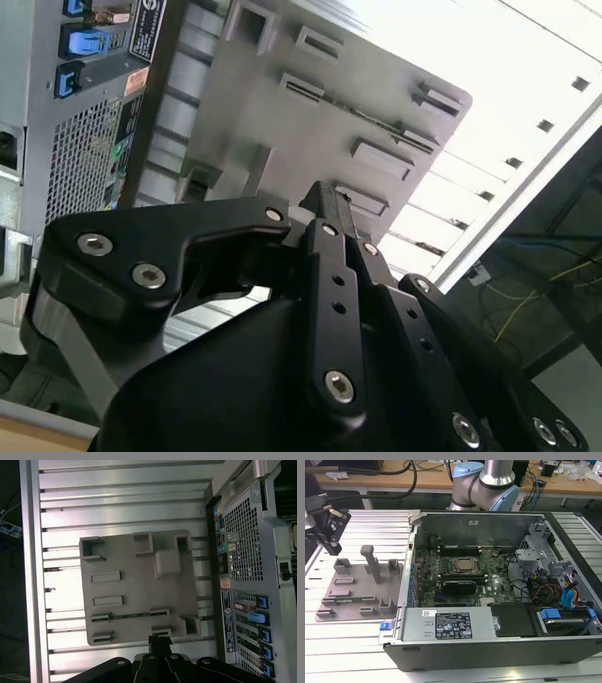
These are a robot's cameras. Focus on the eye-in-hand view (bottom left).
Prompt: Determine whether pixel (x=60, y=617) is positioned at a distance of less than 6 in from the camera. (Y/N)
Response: N

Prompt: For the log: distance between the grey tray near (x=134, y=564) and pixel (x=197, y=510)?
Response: 6.7 in

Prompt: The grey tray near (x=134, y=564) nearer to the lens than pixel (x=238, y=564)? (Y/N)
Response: N

